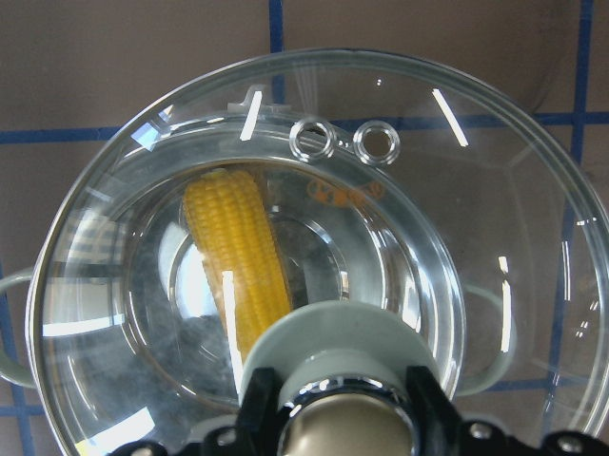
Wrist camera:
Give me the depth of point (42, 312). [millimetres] 175 millimetres
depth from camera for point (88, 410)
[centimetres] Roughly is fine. 19 centimetres
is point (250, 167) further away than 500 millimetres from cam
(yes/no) no
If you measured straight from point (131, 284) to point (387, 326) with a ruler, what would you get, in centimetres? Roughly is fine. 14 centimetres
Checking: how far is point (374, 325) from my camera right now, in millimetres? 147 millimetres
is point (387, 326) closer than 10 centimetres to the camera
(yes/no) no
